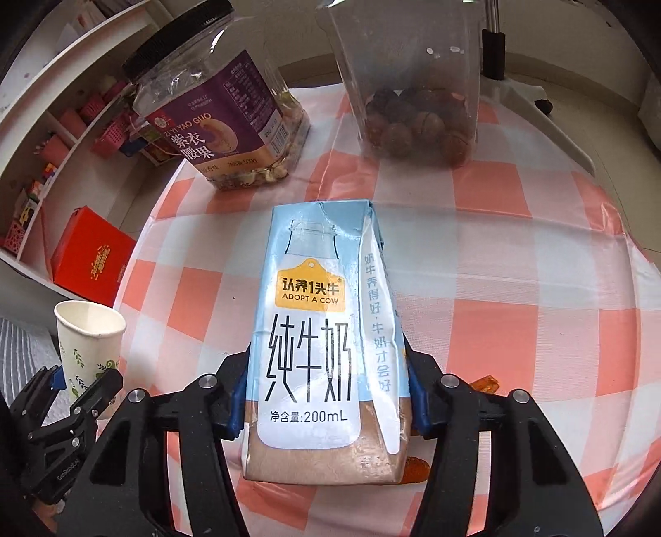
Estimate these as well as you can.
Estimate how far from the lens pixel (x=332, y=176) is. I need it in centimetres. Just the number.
18.6
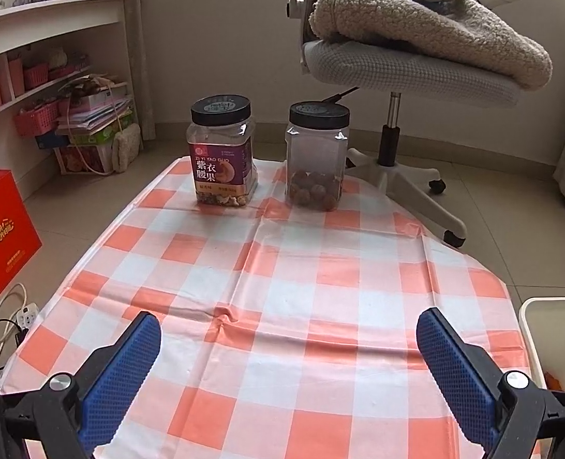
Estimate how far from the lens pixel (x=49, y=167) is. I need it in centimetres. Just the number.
120.1
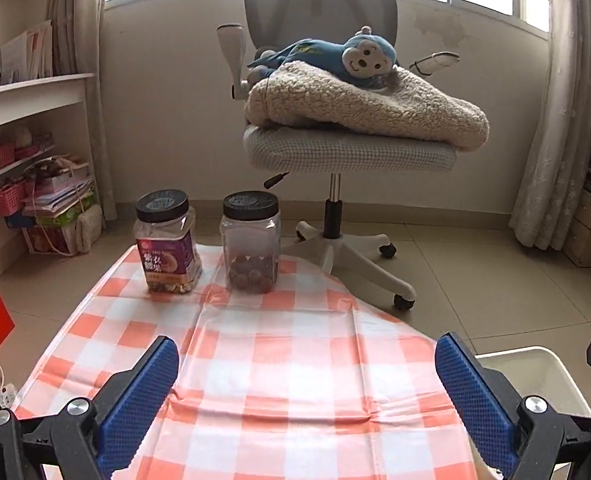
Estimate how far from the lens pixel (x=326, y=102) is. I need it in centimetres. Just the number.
55.6
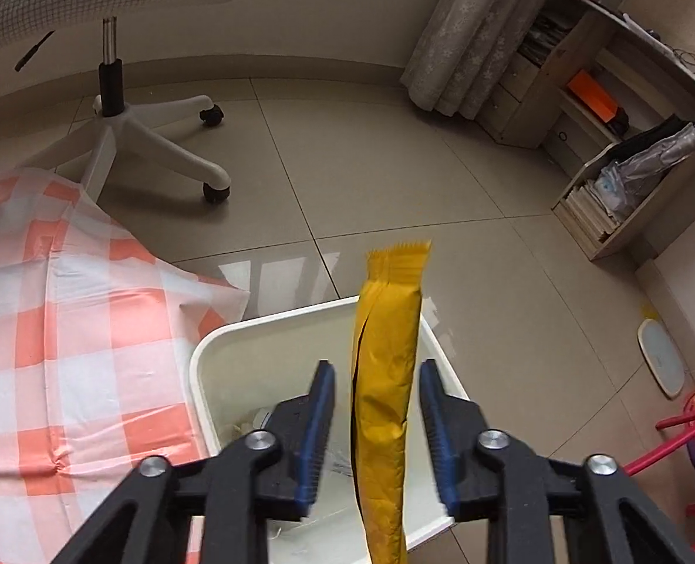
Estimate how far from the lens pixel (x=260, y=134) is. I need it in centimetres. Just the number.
89.3
